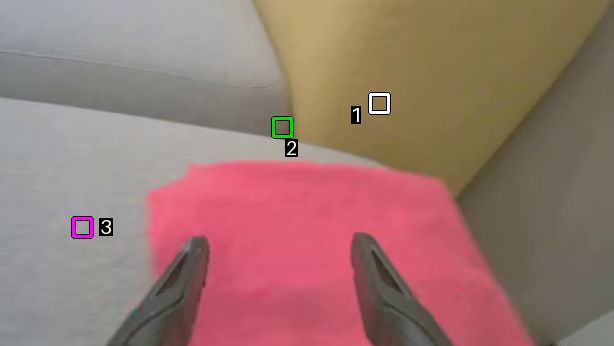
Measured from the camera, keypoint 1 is 48.0 cm away.
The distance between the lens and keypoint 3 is 18.8 cm.
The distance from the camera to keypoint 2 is 55.7 cm.
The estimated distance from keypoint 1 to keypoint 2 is 15.2 cm.
